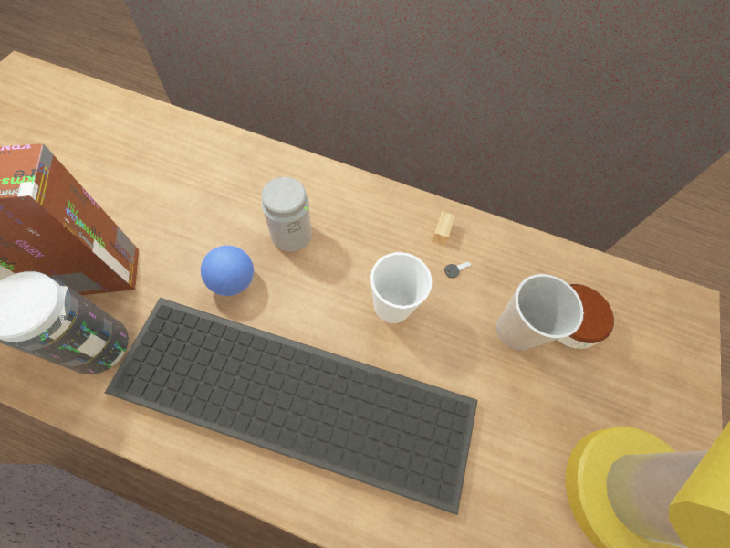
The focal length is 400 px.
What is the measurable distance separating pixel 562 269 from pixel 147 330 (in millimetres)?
587

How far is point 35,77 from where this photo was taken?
71.4 centimetres

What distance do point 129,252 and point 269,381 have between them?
26.3 centimetres

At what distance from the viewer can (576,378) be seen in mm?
537

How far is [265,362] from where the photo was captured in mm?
505

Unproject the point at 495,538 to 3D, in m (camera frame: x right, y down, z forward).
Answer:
(0.145, 0.295, 0.452)

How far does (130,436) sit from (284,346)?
203 mm

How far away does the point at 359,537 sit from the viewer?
1.460 ft

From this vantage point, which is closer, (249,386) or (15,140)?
(249,386)

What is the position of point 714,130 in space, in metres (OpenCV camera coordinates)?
(0.606, -0.249, 0.701)

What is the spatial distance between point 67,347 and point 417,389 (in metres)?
0.39

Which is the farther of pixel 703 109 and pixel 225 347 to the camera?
pixel 703 109

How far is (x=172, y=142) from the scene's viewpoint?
67.0cm

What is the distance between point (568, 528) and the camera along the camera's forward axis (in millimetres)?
461

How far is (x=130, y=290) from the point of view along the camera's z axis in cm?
55.3

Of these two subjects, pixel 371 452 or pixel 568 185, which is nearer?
pixel 371 452

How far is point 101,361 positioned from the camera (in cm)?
47.9
